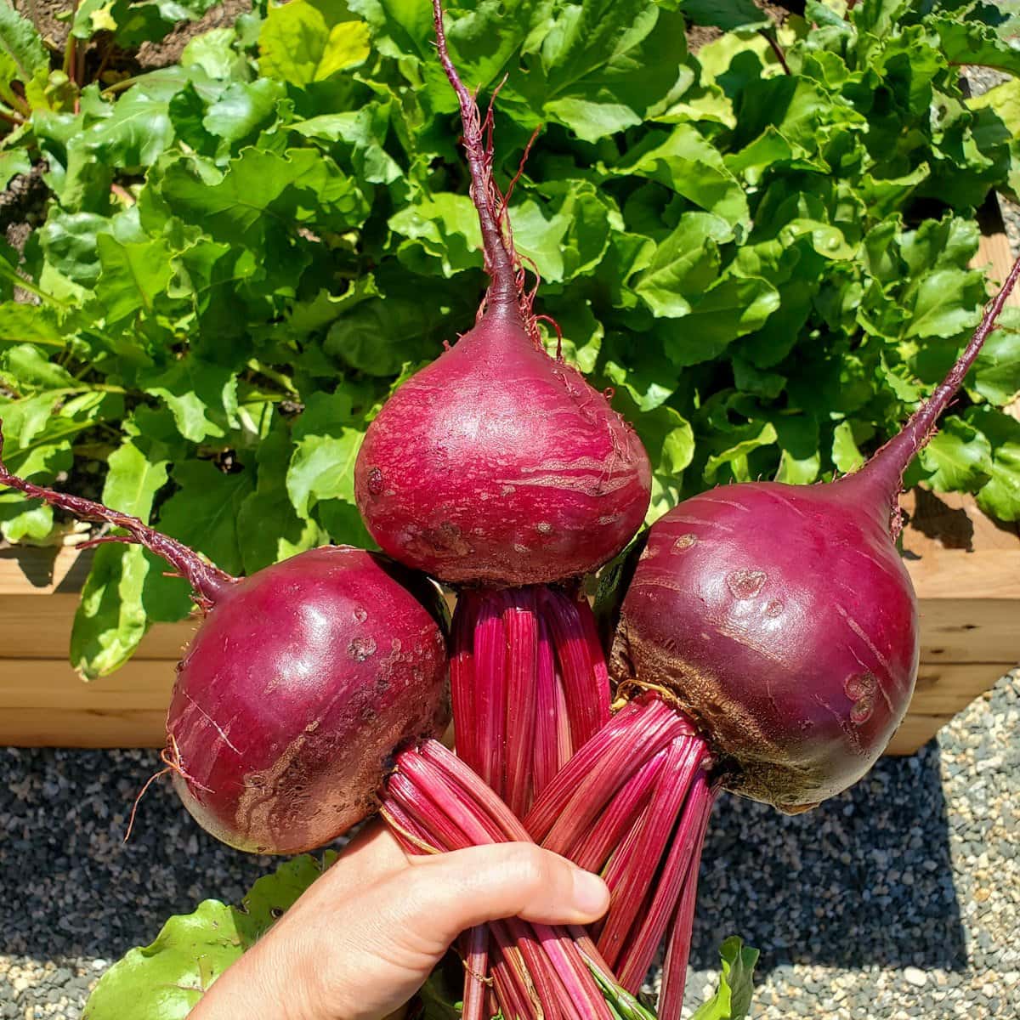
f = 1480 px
To fit around the beet root at (775, 634), the fingers should spread 9.4 cm.
The depth of the beet root at (775, 634) is 42.4 cm.
The beet root at (775, 634) and the red beet at (304, 699) sit about 13.6 cm from each other.
The scene depth at the red beet at (304, 699) is 42.6 cm.
